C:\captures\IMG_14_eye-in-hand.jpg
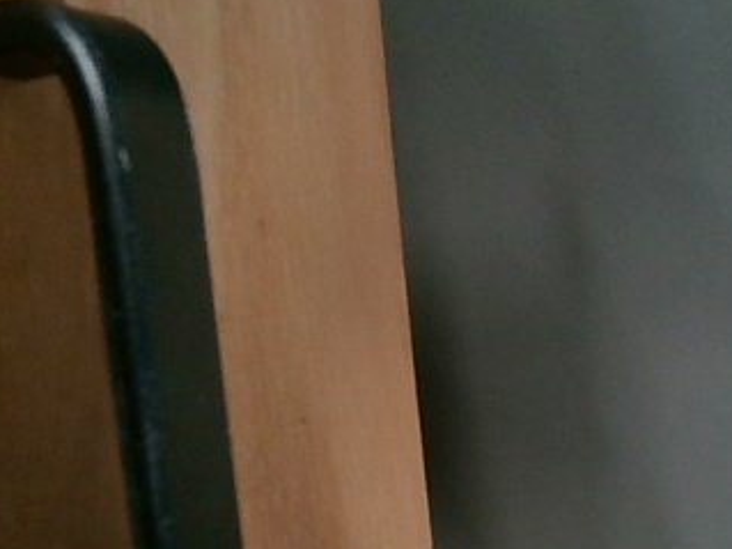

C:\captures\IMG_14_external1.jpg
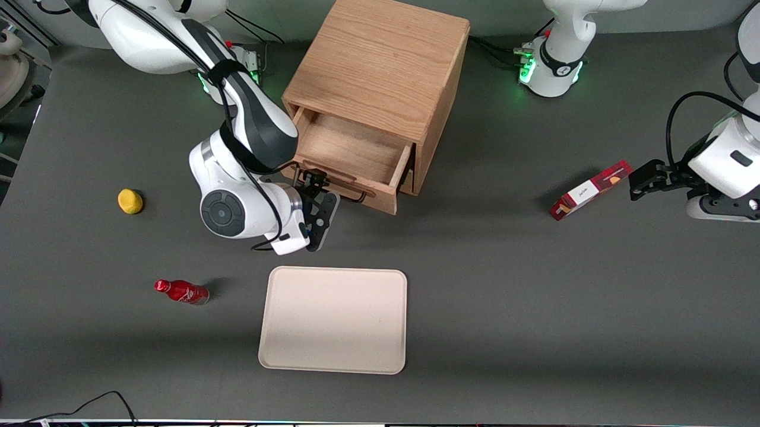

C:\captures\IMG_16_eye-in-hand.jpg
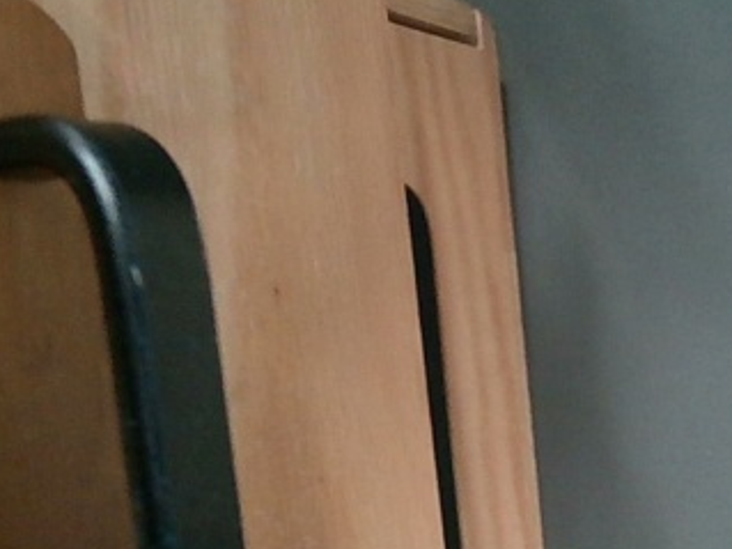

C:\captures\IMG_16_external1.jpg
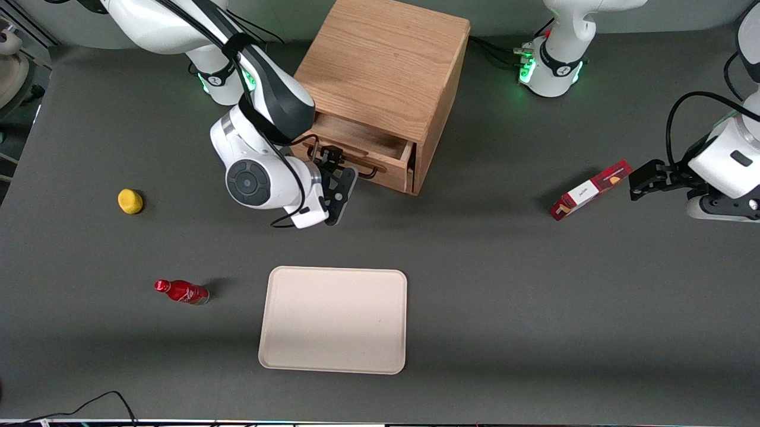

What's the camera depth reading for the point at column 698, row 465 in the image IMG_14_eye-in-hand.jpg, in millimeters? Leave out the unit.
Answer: 335
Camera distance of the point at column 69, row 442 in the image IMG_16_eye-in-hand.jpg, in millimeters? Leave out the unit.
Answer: 139
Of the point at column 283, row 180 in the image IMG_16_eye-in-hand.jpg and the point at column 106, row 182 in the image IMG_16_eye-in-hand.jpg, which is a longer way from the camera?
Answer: point at column 283, row 180 in the image IMG_16_eye-in-hand.jpg
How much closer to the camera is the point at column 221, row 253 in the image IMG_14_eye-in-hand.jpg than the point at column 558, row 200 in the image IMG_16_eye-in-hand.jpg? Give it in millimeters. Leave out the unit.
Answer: 197
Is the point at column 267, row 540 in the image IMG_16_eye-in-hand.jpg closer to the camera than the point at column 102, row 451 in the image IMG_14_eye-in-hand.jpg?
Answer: Nope
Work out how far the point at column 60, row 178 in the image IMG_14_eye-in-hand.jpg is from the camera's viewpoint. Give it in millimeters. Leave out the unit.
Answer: 143
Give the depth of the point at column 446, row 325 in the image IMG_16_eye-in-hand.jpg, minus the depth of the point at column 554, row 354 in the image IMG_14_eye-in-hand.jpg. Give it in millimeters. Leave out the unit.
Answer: -54
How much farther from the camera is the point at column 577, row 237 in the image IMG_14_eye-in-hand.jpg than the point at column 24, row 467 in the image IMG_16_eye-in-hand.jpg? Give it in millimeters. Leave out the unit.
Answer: 229
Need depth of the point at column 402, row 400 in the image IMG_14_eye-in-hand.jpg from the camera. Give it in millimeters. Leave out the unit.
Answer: 209
